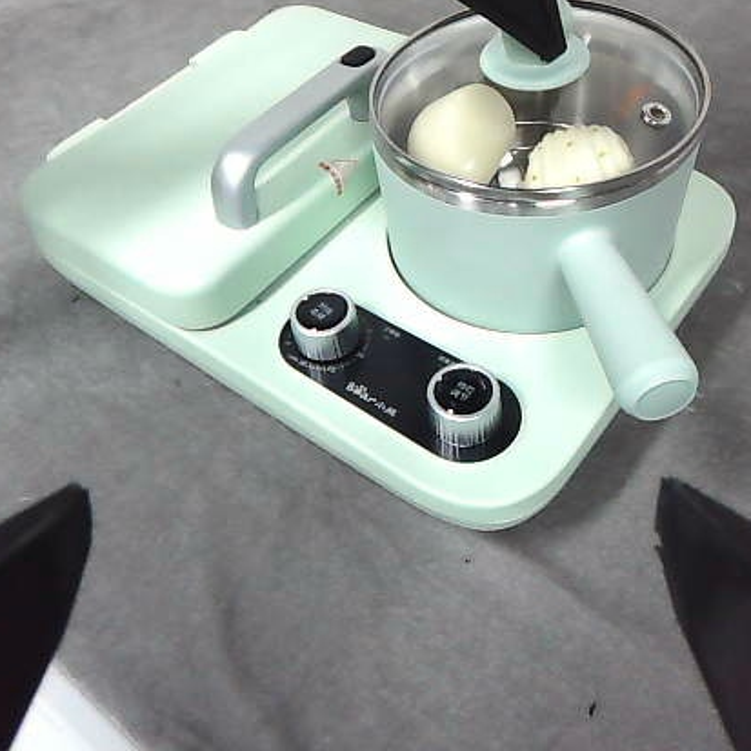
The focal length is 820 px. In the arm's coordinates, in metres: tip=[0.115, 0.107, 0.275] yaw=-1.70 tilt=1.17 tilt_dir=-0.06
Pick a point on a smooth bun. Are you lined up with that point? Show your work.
Smooth bun: pixel (462, 130)
Going straight down, the gripper lands: below the image
Error right in the image ≈ 0.027 m
Error up in the image ≈ 0.297 m
Image right, in the arm's axes = (cos(yaw), sin(yaw)) = (cos(-1.70), sin(-1.70)) = (-0.129, -0.992)
Image up, in the arm's axes = (-sin(yaw), cos(yaw)) = (0.992, -0.129)
Move = error right × image right + error up × image up = 0.027 × (-0.129, -0.992) + 0.297 × (0.992, -0.129) = (0.291, -0.065) m
Target = tip + move = (0.115, 0.107) + (0.291, -0.065) = (0.406, 0.042) m
Distance to move = √(0.291² + (-0.065)²) = 0.298 m
Lined up (within 0.02 m)? 0.298 ≥ 0.02, so no
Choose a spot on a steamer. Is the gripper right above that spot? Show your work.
Steamer: pixel (531, 226)
Going straight down, the gripper lands: below the image
Error right in the image ≈ 0.050 m
Error up in the image ≈ 0.211 m
Image right, in the arm's axes = (cos(yaw), sin(yaw)) = (cos(-1.70), sin(-1.70)) = (-0.129, -0.992)
Image up, in the arm's axes = (-sin(yaw), cos(yaw)) = (0.992, -0.129)
Move = error right × image right + error up × image up = 0.050 × (-0.129, -0.992) + 0.211 × (0.992, -0.129) = (0.203, -0.077) m
Target = tip + move = (0.115, 0.107) + (0.203, -0.077) = (0.318, 0.030) m
Distance to move = √(0.203² + (-0.077)²) = 0.217 m
Lined up (within 0.02 m)? 0.217 ≥ 0.02, so no
